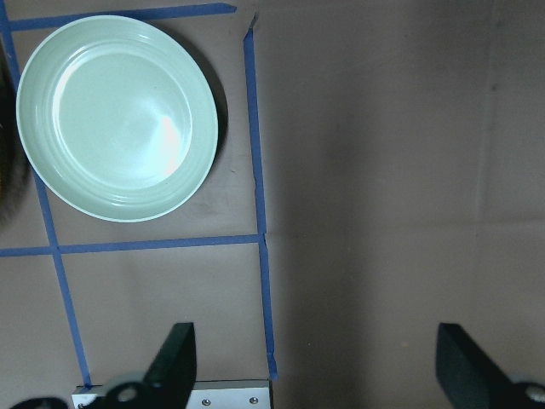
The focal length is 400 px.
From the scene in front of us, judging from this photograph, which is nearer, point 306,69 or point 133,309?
point 306,69

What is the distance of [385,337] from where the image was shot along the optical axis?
0.495m

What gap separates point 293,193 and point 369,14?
19.3cm

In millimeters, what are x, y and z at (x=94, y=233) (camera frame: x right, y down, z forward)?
(-209, 34, 450)

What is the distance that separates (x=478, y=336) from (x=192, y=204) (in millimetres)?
383

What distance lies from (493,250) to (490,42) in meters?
0.228

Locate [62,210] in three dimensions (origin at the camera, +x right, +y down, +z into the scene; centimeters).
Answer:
(-24.1, 0.7, 44.0)

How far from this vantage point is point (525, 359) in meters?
0.502

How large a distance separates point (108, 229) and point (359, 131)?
0.976 feet

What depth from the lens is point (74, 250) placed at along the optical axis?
0.457 m

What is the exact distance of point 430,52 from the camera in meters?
0.390

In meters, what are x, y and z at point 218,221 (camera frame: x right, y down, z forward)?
(-0.069, 0.019, 0.446)

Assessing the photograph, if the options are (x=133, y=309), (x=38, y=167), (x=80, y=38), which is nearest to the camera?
(x=80, y=38)

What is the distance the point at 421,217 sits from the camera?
446 millimetres

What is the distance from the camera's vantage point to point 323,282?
0.470m

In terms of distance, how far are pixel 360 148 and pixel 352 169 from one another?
23mm

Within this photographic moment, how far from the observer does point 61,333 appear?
0.493 m

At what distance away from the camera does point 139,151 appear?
0.418m

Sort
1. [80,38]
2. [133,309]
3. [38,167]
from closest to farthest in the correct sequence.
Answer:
1. [80,38]
2. [38,167]
3. [133,309]

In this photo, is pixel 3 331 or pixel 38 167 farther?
pixel 3 331

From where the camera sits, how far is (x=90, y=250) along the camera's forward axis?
457 millimetres

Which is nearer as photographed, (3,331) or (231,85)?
(231,85)

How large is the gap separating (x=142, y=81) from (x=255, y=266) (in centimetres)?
23.3
